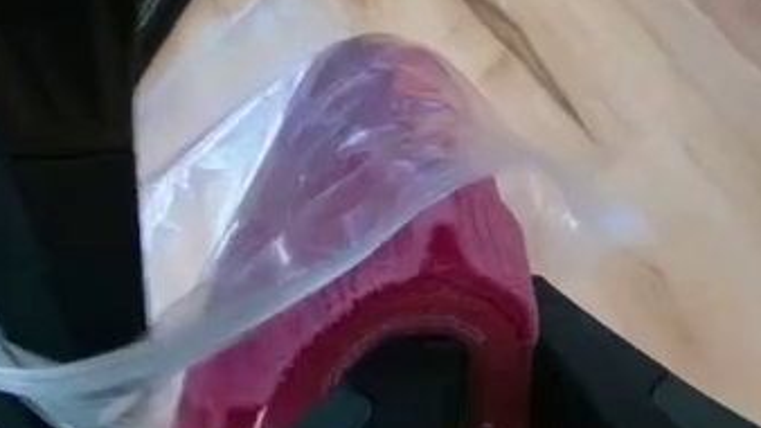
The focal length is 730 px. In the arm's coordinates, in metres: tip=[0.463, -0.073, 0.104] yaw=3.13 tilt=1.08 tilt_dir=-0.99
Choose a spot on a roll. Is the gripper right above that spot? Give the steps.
Roll: pixel (399, 302)
Going straight down, the gripper lands at: (492, 312)
Error right in the image: about 0.005 m (measured in the arm's xy plane; from this camera angle, the point appears left of the landing spot)
Error up in the image: about -0.005 m
Image right, in the arm's axes = (cos(yaw), sin(yaw)) = (cos(3.13), sin(3.13)) = (-1.000, 0.012)
Image up, in the arm's axes = (-sin(yaw), cos(yaw)) = (-0.012, -1.000)
Move = error right * image right + error up * image up = 0.005 * (-1.000, 0.012) + (-0.005) * (-0.012, -1.000) = (-0.005, 0.005) m
Goal = tip + move = (0.463, -0.073) + (-0.005, 0.005) = (0.458, -0.068) m
Length of the move = sqrt((-0.005)^2 + 0.005^2) = 0.007 m
Lined up (within 0.02 m)? 0.007 < 0.02, so yes
